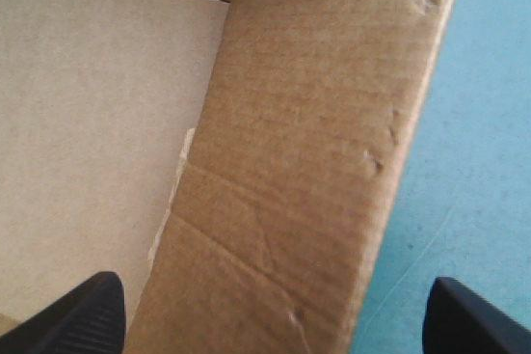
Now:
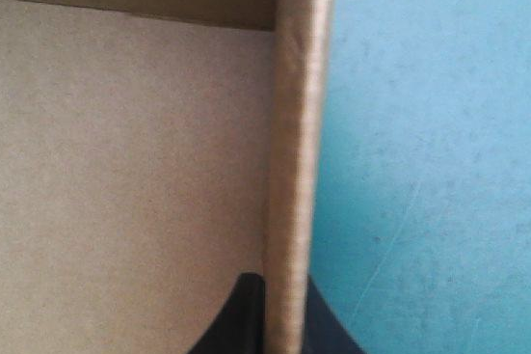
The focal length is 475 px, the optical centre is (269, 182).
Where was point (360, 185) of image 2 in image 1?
[406, 200]
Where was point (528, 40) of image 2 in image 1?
out of view
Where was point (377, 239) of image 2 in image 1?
[411, 247]
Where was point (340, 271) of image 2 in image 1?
[376, 268]
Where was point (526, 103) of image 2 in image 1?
out of view
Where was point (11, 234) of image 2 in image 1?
[117, 184]
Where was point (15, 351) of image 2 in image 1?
hidden
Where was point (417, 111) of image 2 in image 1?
[462, 149]
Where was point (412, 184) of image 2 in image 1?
[448, 207]
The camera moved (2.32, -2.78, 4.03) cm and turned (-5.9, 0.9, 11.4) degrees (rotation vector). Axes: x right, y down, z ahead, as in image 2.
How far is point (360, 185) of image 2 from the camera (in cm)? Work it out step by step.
Match in image 1: (406, 200)
Lens distortion: small
Without the rotation = (406, 200) rotated by (5.9, -0.9, -11.4) degrees = (395, 125)
Parallax in y = 125 - 185 = -60 px
Pixels from centre = 125 - 182 = -57 px
Depth = (focal length · move down - pixels from centre · move ahead) / parallax = (475 · (-2.78) - (-57) · 4.03) / (-60) = (-1320.5 - (-229.71)) / (-60) = -1090.79 / (-60) = 18.2 cm
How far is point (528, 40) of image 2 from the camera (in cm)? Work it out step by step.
Match in image 1: out of view, so can't triangulate
Depth by eye ≈ 16.8 cm
